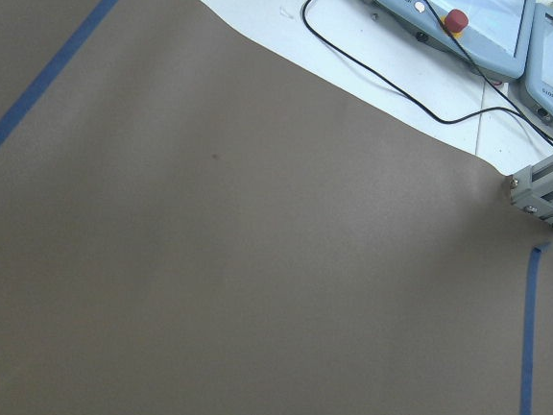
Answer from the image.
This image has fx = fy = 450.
What is the true 3D distance from the surface at <201, 116> to the surface at <34, 230> in cm? Number only.
13.3
Is it the surface at <115, 163> or the surface at <319, 148> that's closer to the camera?
surface at <115, 163>
Depth of the surface at <493, 240> from the viewer in cm? Number only.
37.2
What's the length of the vector from the surface at <319, 148> to the surface at <484, 241> in cm? Number only.
15.9
Which has the larger distance to the camera, the surface at <34, 230> or the surface at <201, 116>?
surface at <201, 116>
